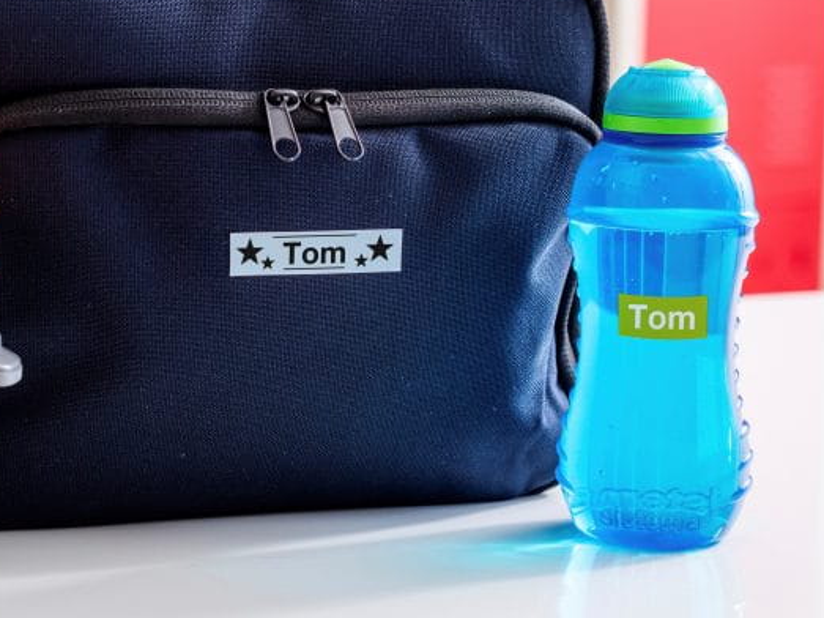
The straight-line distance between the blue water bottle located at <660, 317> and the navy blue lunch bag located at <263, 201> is 13.8 centimetres.
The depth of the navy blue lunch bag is 98.7 centimetres.
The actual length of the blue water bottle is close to 15.6 centimetres.
